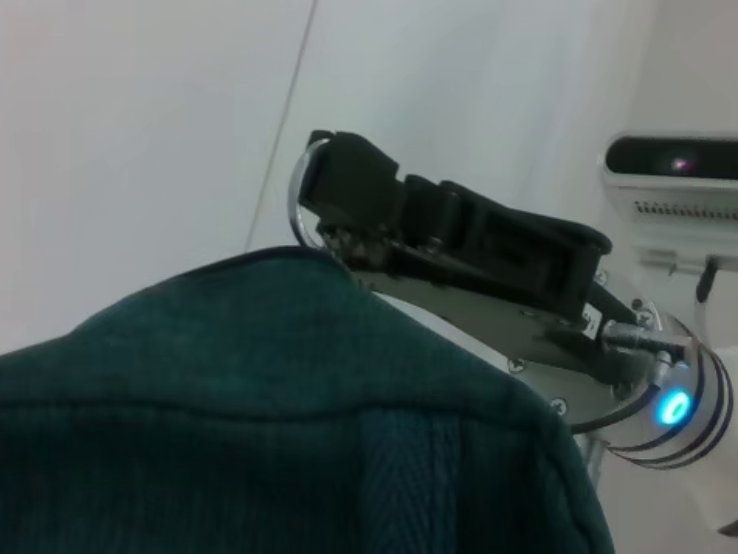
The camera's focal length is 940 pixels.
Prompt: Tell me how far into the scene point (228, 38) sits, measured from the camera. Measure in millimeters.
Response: ~662 millimeters

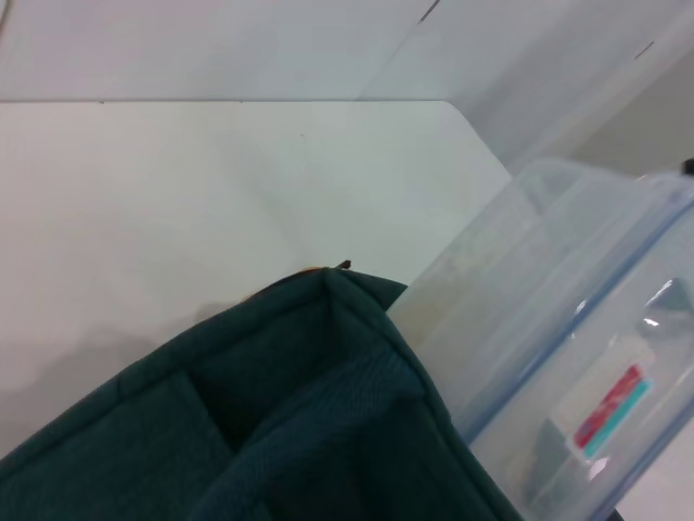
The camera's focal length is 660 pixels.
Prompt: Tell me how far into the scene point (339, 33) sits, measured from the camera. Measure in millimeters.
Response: ~562 millimeters

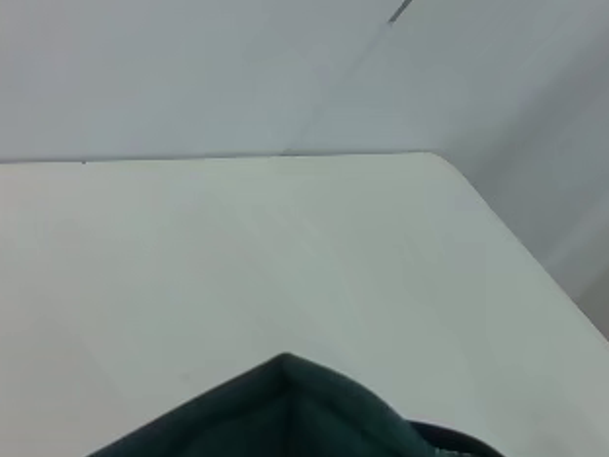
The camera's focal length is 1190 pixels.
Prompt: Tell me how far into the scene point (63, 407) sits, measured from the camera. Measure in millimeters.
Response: ~456 millimeters

